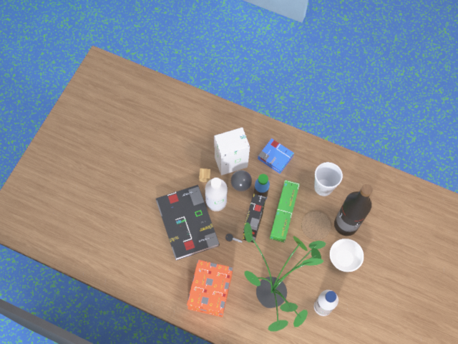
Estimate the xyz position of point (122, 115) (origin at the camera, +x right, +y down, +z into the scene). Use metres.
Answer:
(-0.352, -0.186, 2.098)

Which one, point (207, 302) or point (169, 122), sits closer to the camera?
point (207, 302)

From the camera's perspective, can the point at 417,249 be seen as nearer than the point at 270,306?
No

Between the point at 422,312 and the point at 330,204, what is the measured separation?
41.6 cm

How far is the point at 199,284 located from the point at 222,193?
27.2 cm

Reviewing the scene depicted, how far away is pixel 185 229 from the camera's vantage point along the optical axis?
1.927 meters

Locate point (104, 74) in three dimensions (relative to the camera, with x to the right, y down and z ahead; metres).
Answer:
(-0.425, -0.330, 2.158)

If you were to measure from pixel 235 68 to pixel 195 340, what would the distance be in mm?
1340

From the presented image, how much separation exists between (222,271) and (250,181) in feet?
0.995

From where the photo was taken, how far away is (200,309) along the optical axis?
181.1cm

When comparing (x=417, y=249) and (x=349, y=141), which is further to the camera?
(x=349, y=141)

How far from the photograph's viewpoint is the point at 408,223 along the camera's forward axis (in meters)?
1.967

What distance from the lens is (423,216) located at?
77.86 inches

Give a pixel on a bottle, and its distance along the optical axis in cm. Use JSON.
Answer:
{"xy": [325, 302], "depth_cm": 174.6}

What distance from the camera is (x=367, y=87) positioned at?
3.146 metres

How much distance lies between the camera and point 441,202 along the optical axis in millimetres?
1996

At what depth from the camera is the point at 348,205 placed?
1.775 m

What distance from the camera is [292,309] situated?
5.405ft
